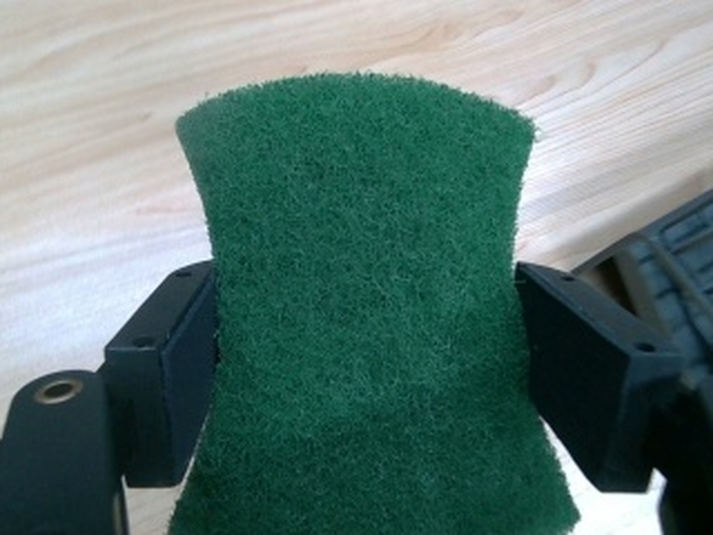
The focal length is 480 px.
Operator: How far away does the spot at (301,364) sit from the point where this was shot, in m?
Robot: That's 0.077 m.
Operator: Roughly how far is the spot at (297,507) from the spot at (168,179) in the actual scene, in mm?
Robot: It's about 219 mm.
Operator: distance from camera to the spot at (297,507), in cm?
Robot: 7.4 cm or so.
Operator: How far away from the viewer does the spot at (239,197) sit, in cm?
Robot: The depth is 7.9 cm.
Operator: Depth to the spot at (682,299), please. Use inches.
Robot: Somewhere near 9.5 in.
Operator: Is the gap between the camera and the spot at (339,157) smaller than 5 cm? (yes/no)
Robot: No
